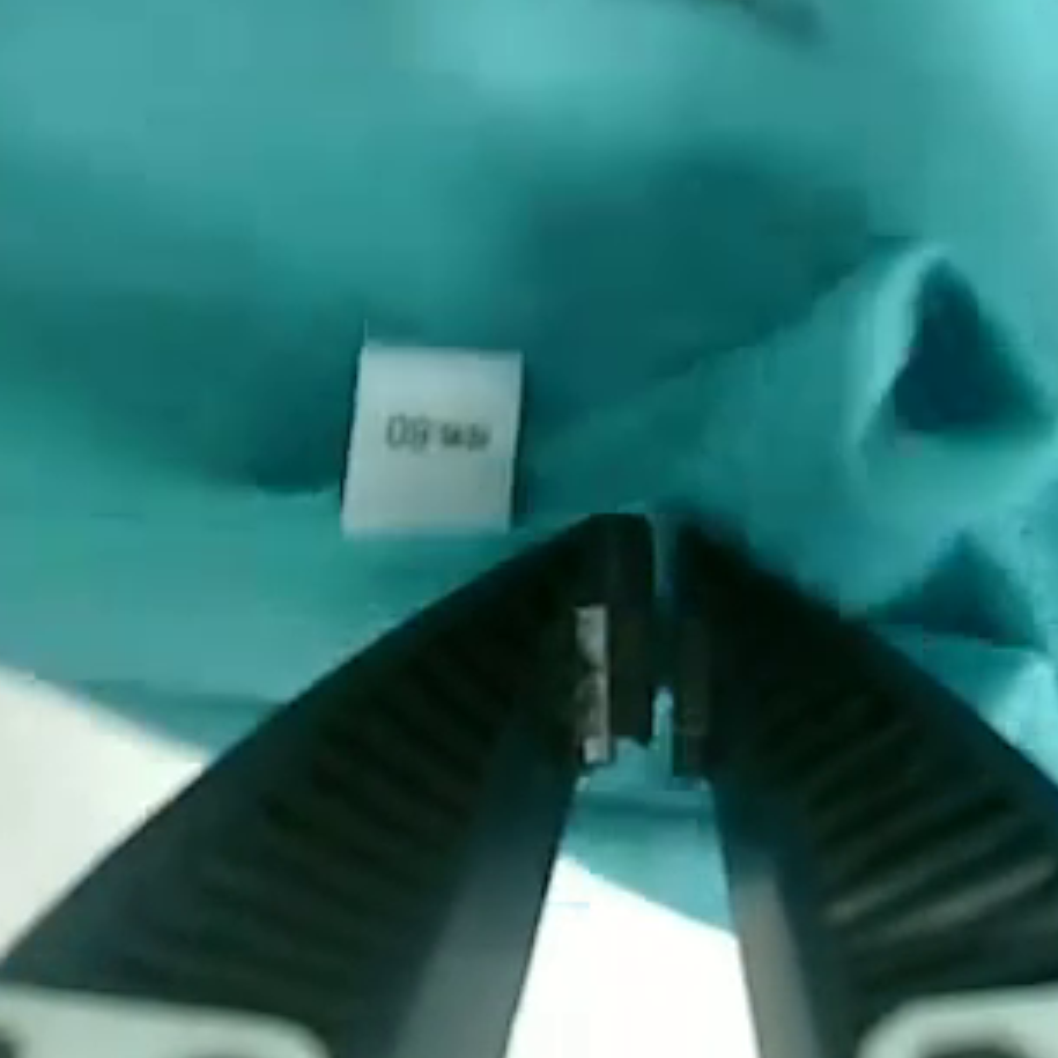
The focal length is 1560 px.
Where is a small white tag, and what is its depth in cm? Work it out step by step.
Location: (435, 442)
Edges: (425, 531), (440, 348)
Size in pixels = √((440 − 425)² + (531 − 348)²) = 184 px
True size ≈ 1.7 cm
Distance = focal length × true size ÷ size in pixels = 1560 × 1.7 ÷ 184 = 14.4 cm
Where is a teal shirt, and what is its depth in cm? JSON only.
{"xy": [286, 36], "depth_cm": 13.1}
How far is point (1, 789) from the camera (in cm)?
19.1
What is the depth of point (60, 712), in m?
0.183
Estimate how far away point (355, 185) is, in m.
0.137
